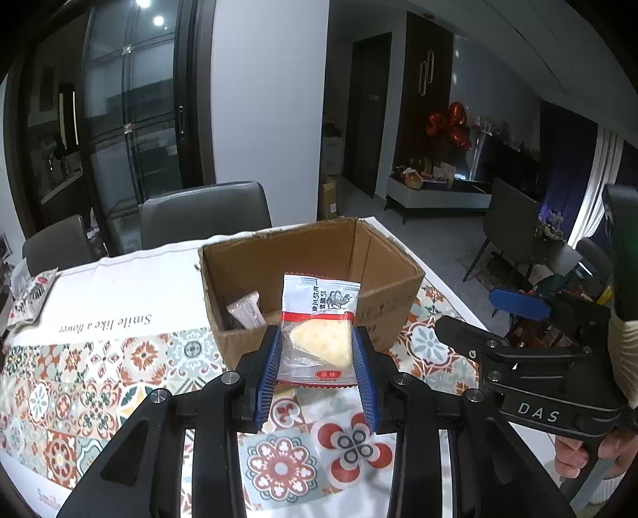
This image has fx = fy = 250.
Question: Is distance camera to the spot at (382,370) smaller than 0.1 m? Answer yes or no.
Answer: yes

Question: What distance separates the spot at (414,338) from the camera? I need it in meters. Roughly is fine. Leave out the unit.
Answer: 0.37

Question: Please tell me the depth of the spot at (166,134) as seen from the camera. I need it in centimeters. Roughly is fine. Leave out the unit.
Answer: 101

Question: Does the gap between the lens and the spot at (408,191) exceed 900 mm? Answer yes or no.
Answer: yes

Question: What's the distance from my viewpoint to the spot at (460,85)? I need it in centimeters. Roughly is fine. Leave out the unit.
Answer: 182

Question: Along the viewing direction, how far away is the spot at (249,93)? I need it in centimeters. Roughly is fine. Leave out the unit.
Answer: 97

